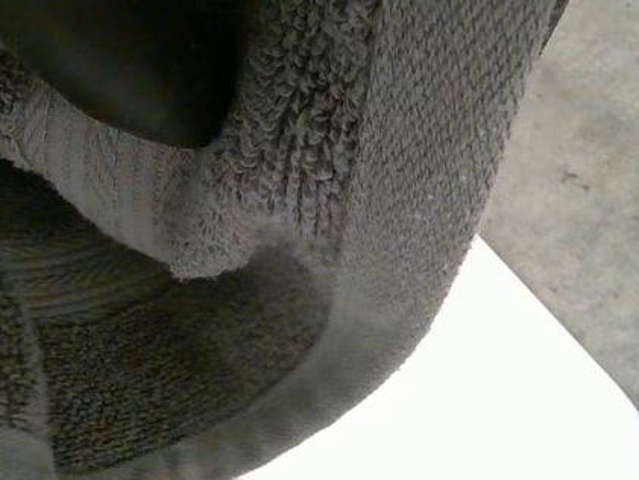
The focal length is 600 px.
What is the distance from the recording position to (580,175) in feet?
1.988

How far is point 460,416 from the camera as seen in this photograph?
374mm

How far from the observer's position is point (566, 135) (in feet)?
1.966

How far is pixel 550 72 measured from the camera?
58.6 centimetres

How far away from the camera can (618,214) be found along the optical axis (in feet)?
1.988

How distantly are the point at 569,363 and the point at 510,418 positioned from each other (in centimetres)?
20.0

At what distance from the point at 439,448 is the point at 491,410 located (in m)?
0.088

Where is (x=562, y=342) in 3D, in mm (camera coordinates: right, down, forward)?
(236, 99, 617)

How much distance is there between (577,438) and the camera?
491 millimetres

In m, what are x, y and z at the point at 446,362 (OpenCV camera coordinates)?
(0.082, 0.079, 0.406)

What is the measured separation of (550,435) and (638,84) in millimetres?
328

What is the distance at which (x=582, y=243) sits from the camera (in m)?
0.626

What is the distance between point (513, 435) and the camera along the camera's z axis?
16.21 inches

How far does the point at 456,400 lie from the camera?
0.383 m

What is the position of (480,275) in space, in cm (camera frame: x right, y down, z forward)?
(14.7, 3.2, 57.4)

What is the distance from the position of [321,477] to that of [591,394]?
40.7 cm

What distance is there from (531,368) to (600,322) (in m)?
0.174
